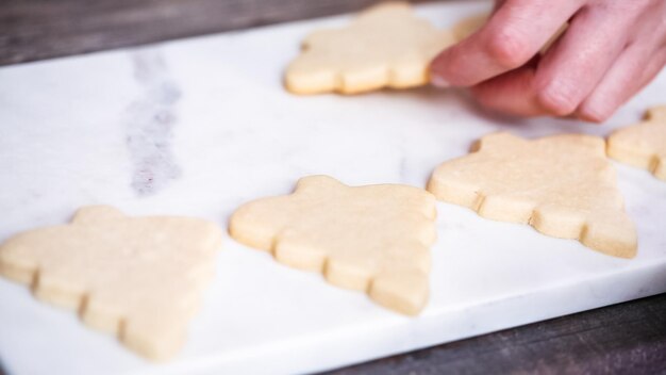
Prompt: How far into the scene is the christmas tree shaped cookie at pixel (348, 235), counting from the camera (cm)?
Response: about 39 centimetres

